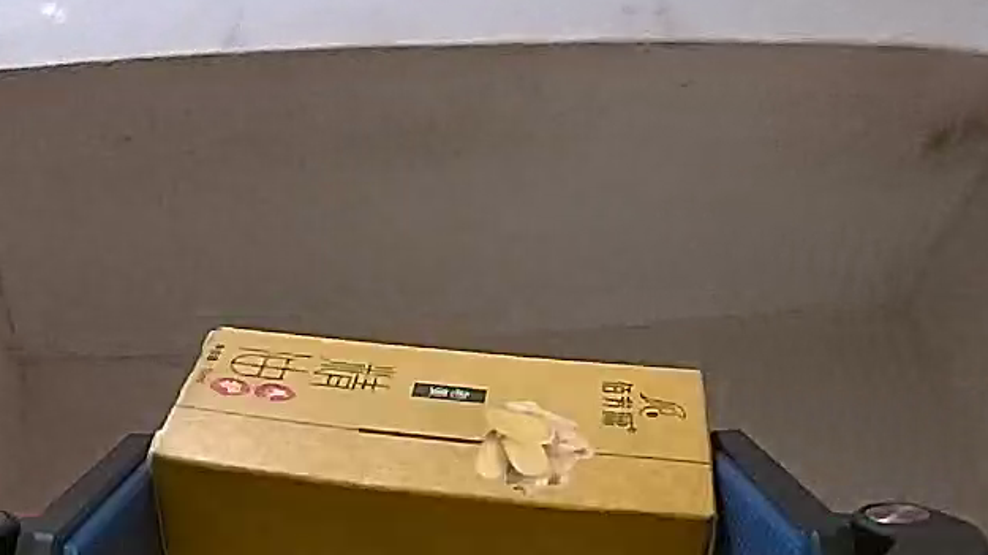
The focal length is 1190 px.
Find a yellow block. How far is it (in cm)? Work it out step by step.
Position in the image: (505, 506)
Endpoints: (154, 474), (710, 524)
Span in pixels = sqrt((710 - 154)^2 + (524 - 474)^2) = 558 px
True span ≈ 6.8 cm
Depth = focal length * true span / span in pixels = 1190 * 6.8 / 558 = 14.5 cm
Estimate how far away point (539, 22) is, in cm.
45.0
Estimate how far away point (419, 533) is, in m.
0.140
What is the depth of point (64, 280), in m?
0.295
